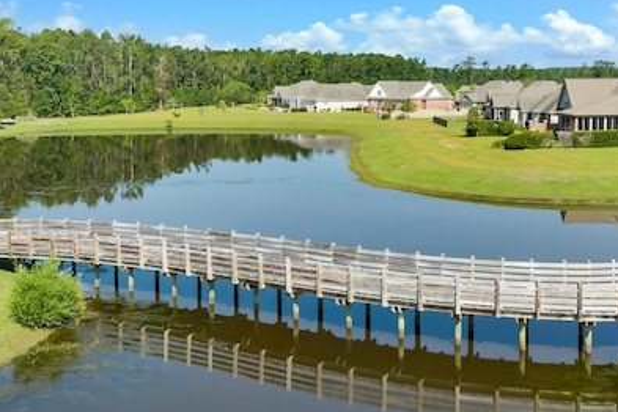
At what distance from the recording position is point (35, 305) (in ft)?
103

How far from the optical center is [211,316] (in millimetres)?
34743

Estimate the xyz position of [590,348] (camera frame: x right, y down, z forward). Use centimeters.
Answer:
(1054, 532, 2953)

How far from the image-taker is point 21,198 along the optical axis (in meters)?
64.6

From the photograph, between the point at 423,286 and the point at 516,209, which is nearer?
the point at 423,286

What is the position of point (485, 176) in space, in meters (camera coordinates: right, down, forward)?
(15.37, -2.57, 67.76)

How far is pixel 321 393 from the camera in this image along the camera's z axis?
26.8m

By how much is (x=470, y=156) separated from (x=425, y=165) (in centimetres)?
772

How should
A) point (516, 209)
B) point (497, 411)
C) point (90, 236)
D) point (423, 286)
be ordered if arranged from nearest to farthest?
1. point (497, 411)
2. point (423, 286)
3. point (90, 236)
4. point (516, 209)

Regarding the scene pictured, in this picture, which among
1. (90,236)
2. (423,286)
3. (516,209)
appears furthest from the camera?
(516,209)

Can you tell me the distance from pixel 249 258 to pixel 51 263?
8474 mm

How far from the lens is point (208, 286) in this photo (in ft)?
126

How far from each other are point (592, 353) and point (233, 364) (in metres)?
13.8

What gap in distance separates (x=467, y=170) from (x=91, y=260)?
4189cm

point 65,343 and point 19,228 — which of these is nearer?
point 65,343

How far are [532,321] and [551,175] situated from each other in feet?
116

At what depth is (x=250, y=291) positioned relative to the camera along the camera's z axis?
126ft

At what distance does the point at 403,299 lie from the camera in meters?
30.5

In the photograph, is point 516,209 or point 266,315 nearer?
point 266,315

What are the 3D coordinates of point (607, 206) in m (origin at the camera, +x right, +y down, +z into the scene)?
(22.75, 0.03, 59.62)

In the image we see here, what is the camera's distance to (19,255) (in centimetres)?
3828

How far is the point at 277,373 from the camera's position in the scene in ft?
93.8

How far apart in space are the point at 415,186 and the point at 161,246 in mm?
36725
